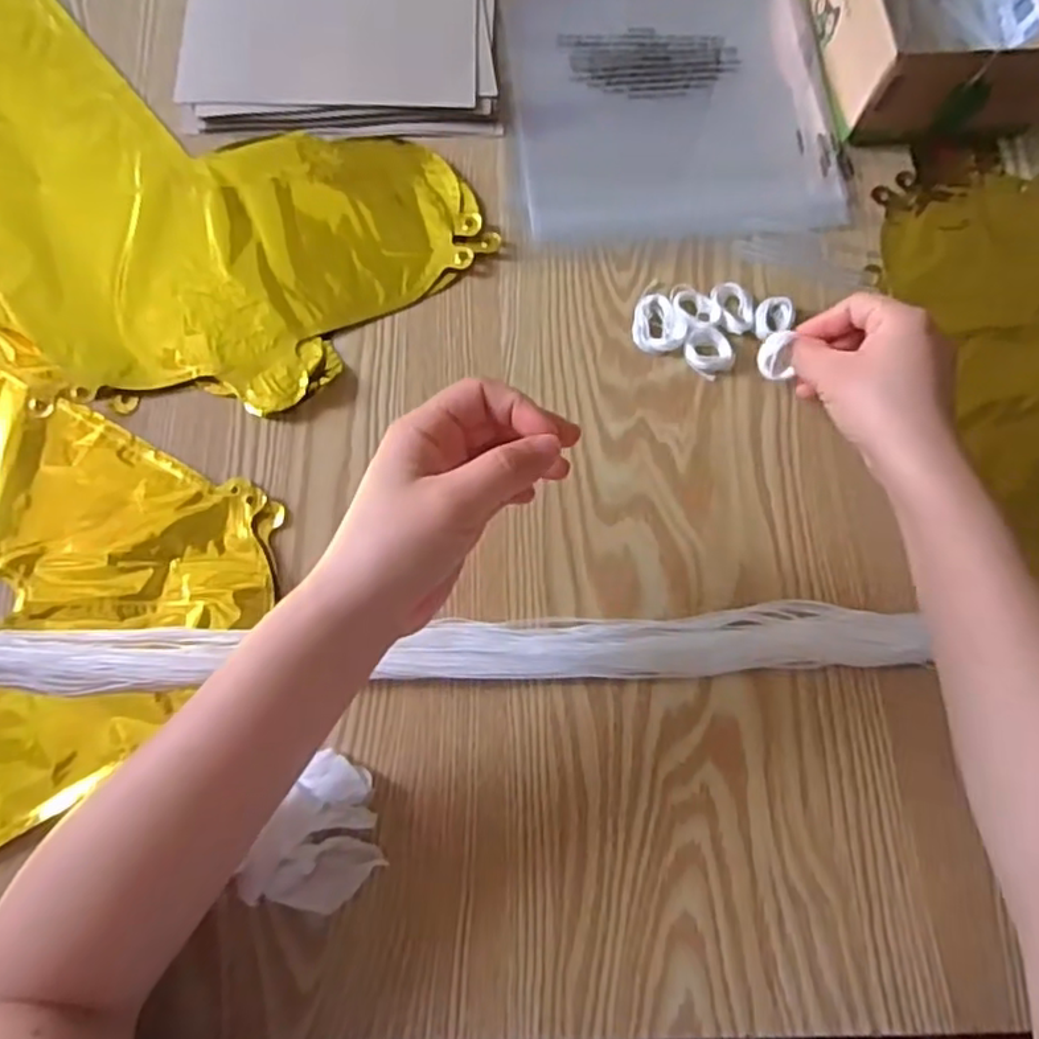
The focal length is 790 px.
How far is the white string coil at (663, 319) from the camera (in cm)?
46.3
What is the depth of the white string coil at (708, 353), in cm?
46.4
